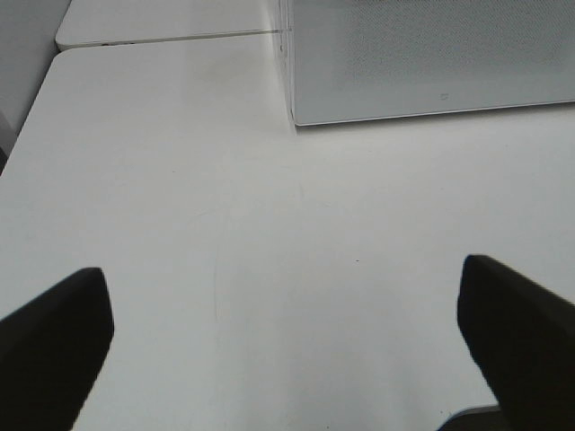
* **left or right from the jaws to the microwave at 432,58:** right
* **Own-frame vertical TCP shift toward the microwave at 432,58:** up
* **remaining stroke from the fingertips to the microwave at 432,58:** 39.5 cm
